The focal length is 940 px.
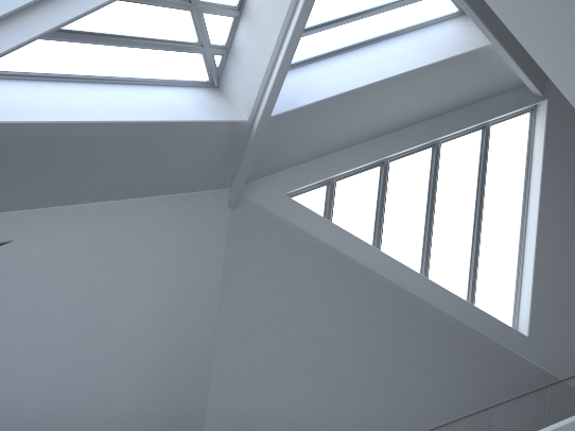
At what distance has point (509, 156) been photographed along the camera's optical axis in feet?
77.7

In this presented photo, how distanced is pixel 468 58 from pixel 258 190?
5456 mm

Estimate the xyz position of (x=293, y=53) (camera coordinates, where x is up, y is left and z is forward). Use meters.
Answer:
(2.92, -0.10, 17.40)

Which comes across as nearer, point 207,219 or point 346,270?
point 207,219

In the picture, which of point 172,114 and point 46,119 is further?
point 172,114

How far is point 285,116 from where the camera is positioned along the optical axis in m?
19.6

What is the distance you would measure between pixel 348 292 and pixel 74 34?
9010 millimetres

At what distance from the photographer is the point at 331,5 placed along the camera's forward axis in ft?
63.2

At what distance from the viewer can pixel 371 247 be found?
2154 centimetres

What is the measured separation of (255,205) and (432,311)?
15.8ft

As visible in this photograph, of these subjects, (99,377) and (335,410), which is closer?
(99,377)

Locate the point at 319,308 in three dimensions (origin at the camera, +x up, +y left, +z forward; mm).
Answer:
(-2076, -723, 20947)

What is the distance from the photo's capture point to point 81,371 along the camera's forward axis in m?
16.6

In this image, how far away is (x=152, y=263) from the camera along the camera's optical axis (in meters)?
18.3

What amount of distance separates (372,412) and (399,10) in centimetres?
879

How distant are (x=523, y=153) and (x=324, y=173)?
5.61m

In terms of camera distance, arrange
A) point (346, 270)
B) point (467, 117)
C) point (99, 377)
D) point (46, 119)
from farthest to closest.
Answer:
point (467, 117), point (346, 270), point (99, 377), point (46, 119)

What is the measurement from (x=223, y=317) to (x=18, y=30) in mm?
9473

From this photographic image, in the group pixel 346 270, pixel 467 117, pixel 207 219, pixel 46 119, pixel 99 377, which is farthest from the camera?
pixel 467 117

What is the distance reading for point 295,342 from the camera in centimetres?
2065

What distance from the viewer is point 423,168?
75.2 feet

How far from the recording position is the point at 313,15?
1923cm

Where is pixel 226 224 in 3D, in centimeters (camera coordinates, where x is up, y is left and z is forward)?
(-20, 133, 2055)
